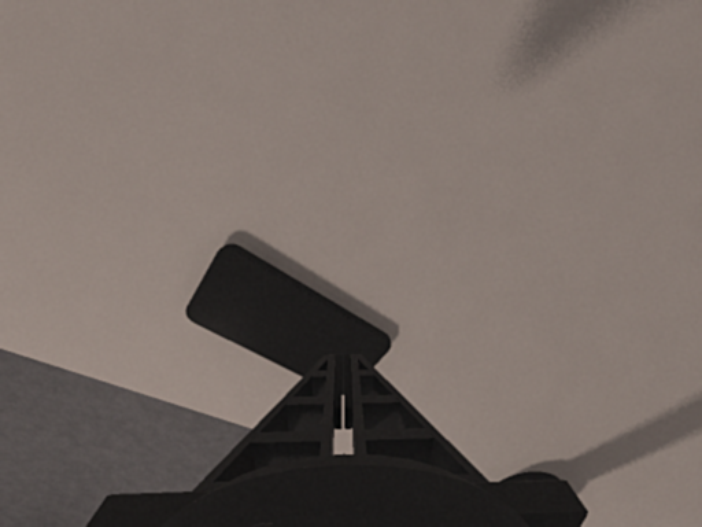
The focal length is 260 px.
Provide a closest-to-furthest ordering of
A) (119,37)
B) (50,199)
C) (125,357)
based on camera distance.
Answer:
(119,37)
(50,199)
(125,357)

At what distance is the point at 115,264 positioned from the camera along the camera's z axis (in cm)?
17.8

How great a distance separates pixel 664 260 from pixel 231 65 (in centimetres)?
31.4

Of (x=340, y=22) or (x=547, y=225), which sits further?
(x=547, y=225)

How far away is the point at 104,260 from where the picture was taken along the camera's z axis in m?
0.177

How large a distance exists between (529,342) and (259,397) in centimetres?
23.2

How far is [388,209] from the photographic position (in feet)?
0.559

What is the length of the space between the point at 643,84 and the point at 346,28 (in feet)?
0.562

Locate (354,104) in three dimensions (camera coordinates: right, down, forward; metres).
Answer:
(0.002, -0.090, 0.148)

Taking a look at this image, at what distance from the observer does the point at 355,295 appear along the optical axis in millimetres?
193

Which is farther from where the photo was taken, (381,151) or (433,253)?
(433,253)

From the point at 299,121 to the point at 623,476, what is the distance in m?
0.473

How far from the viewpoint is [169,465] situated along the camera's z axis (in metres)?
1.453

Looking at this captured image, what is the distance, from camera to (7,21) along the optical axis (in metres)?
0.130

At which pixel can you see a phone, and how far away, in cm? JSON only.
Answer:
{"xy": [279, 314], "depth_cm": 18.7}

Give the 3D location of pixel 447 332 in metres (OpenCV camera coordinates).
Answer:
(0.077, 0.055, 0.208)

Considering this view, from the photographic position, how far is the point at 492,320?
20.5 cm

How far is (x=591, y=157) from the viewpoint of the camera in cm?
16.2
